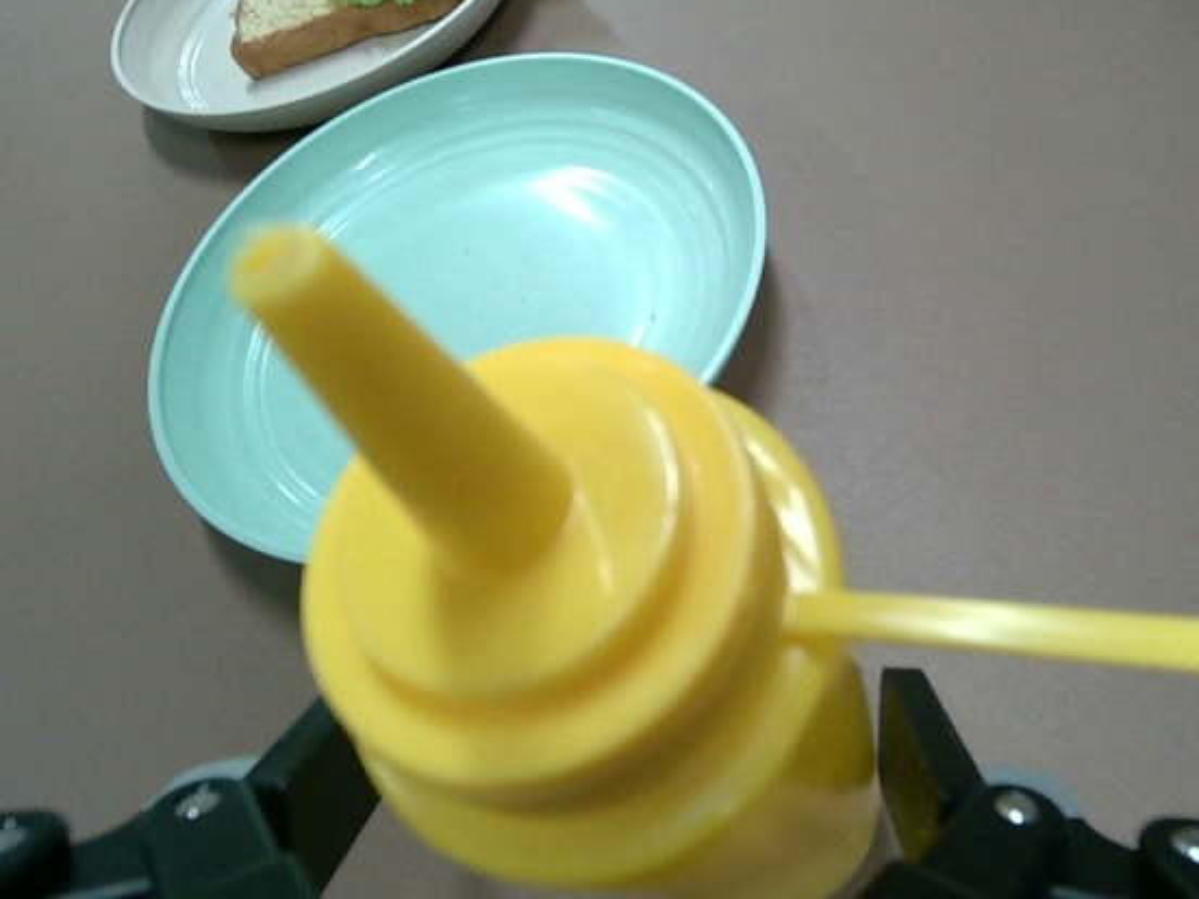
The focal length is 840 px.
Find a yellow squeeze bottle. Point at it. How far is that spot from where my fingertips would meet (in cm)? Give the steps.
Where the fingertips would meet: at (645, 687), depth ≈ 16.4 cm
Yellow squeeze bottle: at (568, 541), depth ≈ 6.2 cm
Ahead = object depth - fingertip depth = 6.2 - 16.4 = -10.2 cm
Right of the fingertips ≈ 0.1 cm
Down from the fingertips ≈ -4.8 cm
Straight-line distance = sqrt(ahead^2 + right^2 + down^2) = sqrt((-10.2)^2 + 0.1^2 + (-4.8)^2) = 11.3 cm
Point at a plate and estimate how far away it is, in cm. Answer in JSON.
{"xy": [544, 194], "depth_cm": 29.9}
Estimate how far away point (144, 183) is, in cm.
36.2
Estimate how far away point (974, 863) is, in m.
0.09
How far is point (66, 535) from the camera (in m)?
0.27
